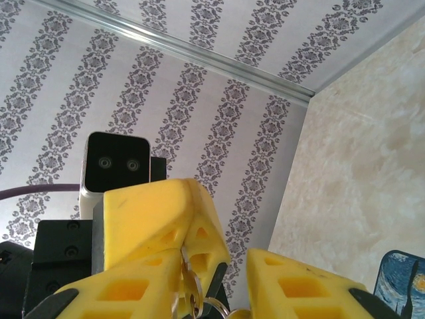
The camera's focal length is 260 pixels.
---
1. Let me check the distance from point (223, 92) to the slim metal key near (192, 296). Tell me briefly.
Best guess: 71.0 centimetres.
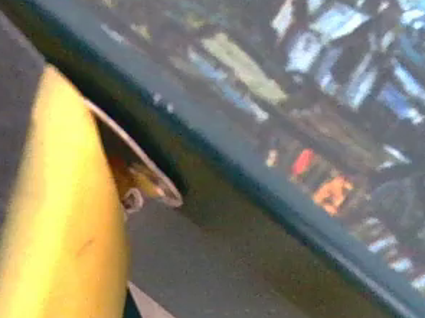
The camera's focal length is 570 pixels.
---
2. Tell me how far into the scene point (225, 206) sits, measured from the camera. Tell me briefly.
Maybe 6.1 centimetres.
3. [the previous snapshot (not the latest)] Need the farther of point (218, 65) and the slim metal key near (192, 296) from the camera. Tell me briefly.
Probably point (218, 65).
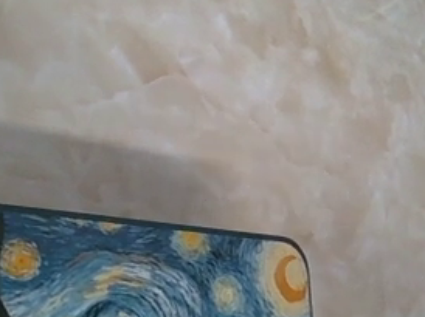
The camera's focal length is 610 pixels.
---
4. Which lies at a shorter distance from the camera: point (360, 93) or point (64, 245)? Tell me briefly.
Point (64, 245), I think.
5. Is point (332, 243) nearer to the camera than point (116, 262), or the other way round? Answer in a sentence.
Point (116, 262) is closest.
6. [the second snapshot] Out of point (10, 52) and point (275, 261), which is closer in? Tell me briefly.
Closer: point (10, 52)
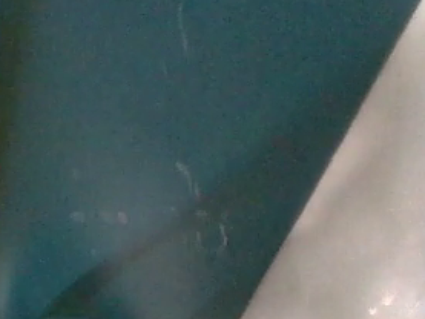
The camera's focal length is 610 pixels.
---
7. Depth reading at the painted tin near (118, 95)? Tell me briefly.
Roughly 6.9 centimetres from the viewpoint.
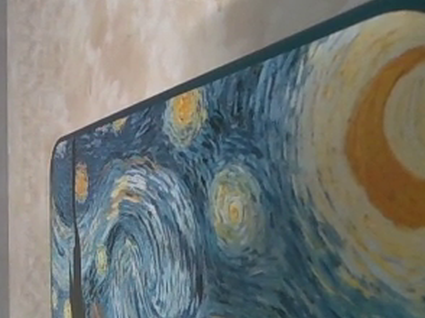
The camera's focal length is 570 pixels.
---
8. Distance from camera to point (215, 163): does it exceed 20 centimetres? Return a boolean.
False
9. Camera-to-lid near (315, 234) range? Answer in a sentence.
That's 8.5 centimetres.
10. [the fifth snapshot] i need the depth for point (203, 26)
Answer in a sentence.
Its depth is about 26.1 centimetres.
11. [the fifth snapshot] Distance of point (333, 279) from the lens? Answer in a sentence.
The camera is 8.2 centimetres from point (333, 279).
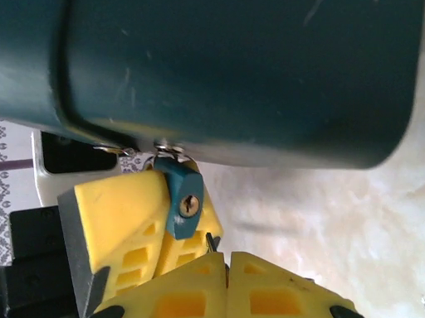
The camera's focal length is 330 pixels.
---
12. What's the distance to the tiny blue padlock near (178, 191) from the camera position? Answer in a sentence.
I'd estimate 11.5 centimetres.
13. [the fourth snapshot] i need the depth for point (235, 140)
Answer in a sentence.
It's roughly 8.4 centimetres from the lens.
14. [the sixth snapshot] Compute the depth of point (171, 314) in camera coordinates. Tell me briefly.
About 7.5 centimetres from the camera.
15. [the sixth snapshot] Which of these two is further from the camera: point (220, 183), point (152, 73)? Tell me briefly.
Point (220, 183).
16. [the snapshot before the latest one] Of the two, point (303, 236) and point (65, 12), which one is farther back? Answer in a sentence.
Point (65, 12) is farther.
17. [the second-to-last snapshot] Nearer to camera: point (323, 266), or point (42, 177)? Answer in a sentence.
I'd say point (323, 266).
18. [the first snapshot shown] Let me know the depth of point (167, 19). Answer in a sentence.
The camera is 67.2 centimetres from point (167, 19).
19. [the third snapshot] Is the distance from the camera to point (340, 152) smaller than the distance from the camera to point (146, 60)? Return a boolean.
False
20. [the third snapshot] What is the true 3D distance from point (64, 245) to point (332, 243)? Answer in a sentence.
I'd say 24.7 centimetres.
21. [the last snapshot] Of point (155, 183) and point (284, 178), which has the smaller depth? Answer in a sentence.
That's point (155, 183).
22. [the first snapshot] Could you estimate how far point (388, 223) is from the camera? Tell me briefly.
About 32.2 centimetres.
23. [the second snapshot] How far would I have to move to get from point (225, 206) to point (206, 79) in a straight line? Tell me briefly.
Close to 1.4 centimetres.
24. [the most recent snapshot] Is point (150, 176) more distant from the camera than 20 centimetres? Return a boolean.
False
